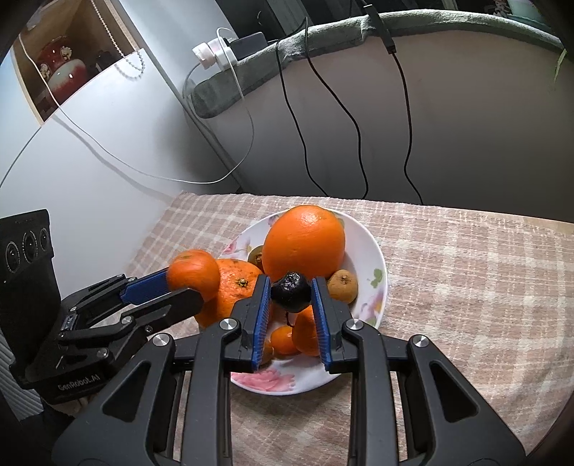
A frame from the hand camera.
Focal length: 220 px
To place the flowered plate at (297, 374) at the brown fruit at (341, 285), would a person move it down or up in the picture?
=> Up.
Should the dark fruit at (290, 291) go down or up in the frame in order to reach the flowered plate at (297, 374)?
=> Down.
With respect to the flowered plate at (297, 374), does the orange at (305, 240) appear down or up in the frame?
=> Up.
width of the dark fruit at (290, 291) more than 1 centimetre?
=> Yes.
